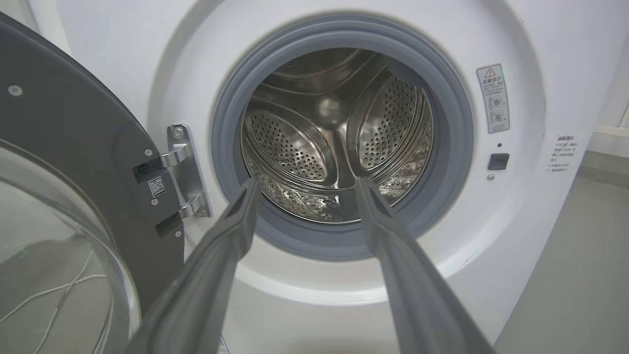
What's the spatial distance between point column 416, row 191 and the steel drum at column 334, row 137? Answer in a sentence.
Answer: In the real scene, point column 416, row 191 and the steel drum at column 334, row 137 are separated by 14.0 in, point to point.
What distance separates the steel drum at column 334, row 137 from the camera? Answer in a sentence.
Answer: The steel drum at column 334, row 137 sits 27.8 in from the camera.
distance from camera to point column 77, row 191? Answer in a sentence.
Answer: The depth of point column 77, row 191 is 8.3 in.
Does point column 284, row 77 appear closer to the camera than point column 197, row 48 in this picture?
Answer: No
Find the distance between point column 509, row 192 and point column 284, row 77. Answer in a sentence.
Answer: The distance separating point column 509, row 192 and point column 284, row 77 is roughly 20.7 in.
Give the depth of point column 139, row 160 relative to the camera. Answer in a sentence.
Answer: The camera depth at point column 139, row 160 is 10.2 in.
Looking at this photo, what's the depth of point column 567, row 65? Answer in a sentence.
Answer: From where the picture was taken, point column 567, row 65 is about 9.5 in away.
